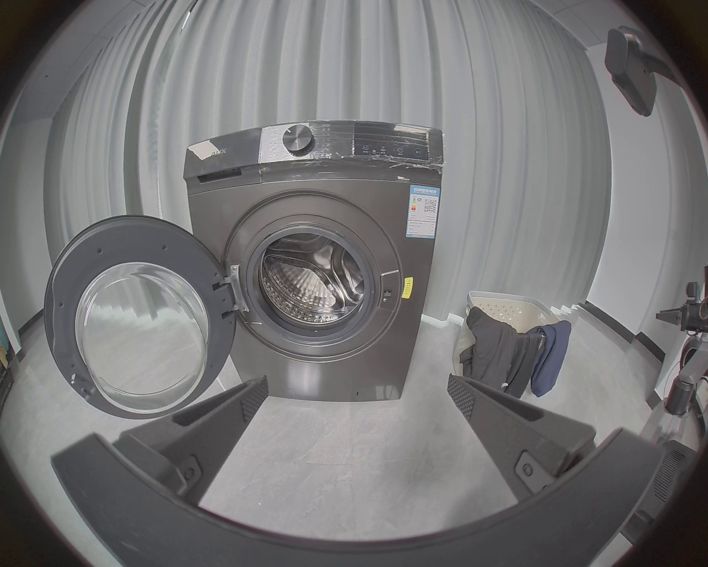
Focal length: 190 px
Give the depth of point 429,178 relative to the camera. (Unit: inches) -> That's 13.8 inches.
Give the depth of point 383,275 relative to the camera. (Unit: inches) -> That's 17.6 inches.
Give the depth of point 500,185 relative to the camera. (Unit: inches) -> That's 34.2 inches.
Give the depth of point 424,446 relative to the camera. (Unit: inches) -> That's 18.9 inches.
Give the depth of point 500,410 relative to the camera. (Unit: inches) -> That's 2.1 inches.
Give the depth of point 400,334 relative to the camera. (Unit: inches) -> That's 20.0 inches.
